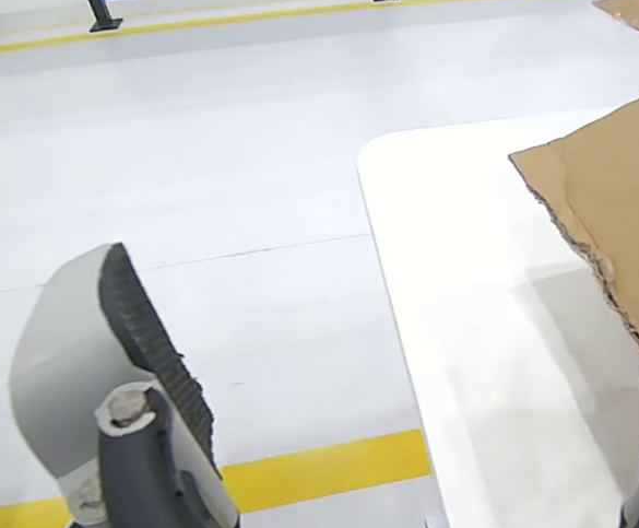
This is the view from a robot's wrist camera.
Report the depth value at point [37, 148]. Roughly 78.0 in.
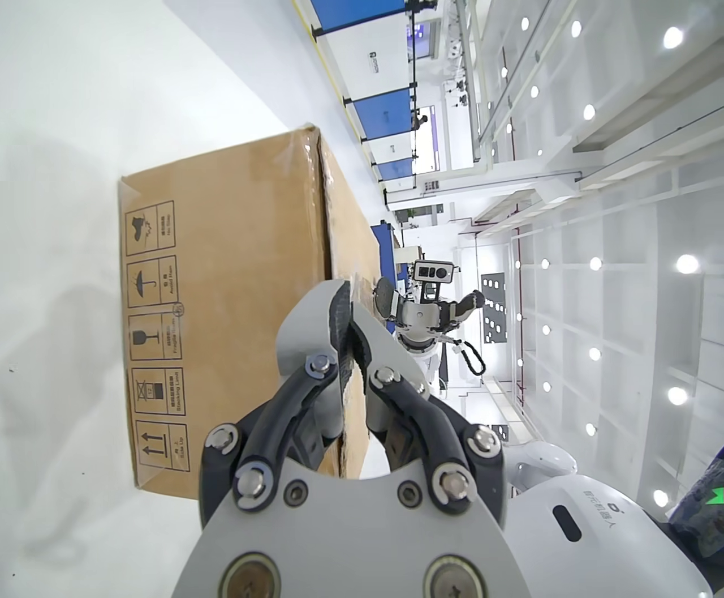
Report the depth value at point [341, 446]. Roughly 6.1 in.
